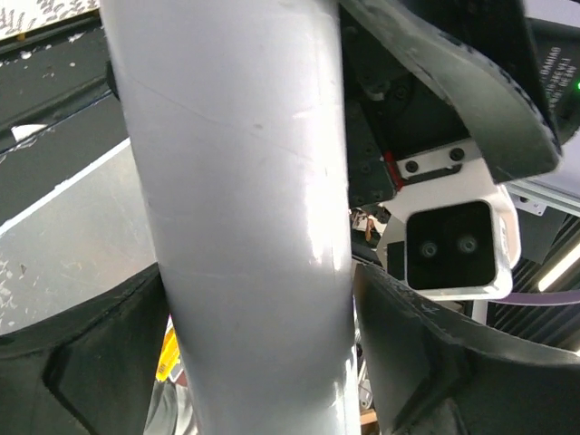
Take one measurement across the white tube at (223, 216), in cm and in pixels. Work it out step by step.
Actual size: about 5.5 cm
Edges: (151, 220), (346, 211)
Size in pixels = sqrt((346 - 151)^2 + (220 - 211)^2) = 195 px
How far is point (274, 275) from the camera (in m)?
0.102
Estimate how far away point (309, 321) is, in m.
0.110
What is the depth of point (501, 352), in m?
0.064
